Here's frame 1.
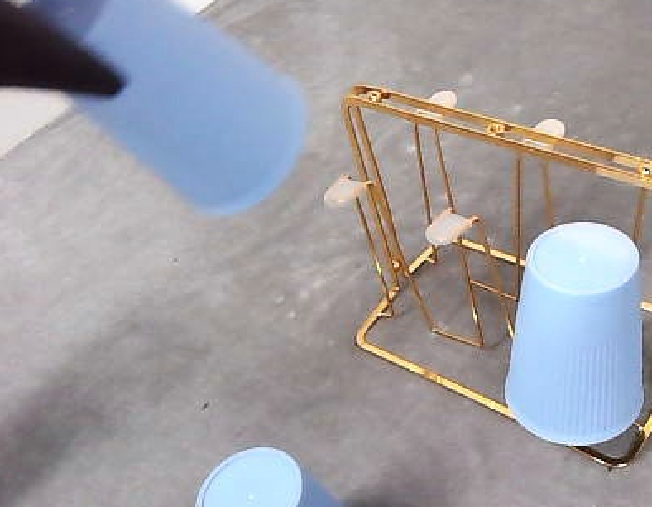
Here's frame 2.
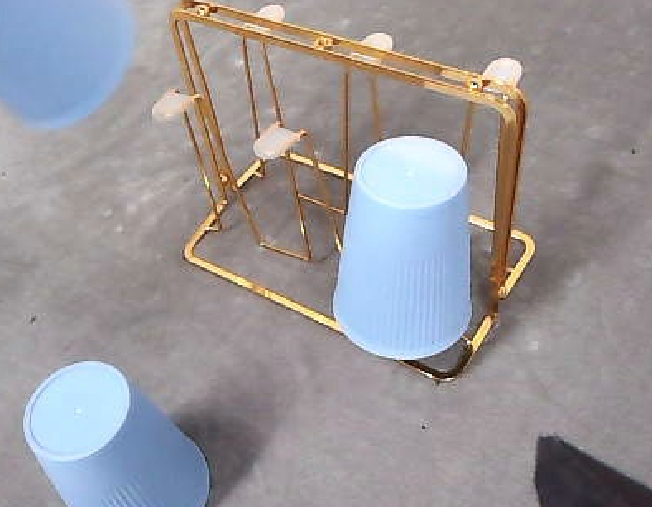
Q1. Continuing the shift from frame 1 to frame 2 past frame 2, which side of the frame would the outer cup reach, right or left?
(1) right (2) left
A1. (2) left

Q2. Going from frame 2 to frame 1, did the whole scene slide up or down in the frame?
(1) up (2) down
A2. (2) down

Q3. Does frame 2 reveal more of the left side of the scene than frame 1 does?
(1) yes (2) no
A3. (2) no

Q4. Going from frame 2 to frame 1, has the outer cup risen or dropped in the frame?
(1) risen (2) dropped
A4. (2) dropped

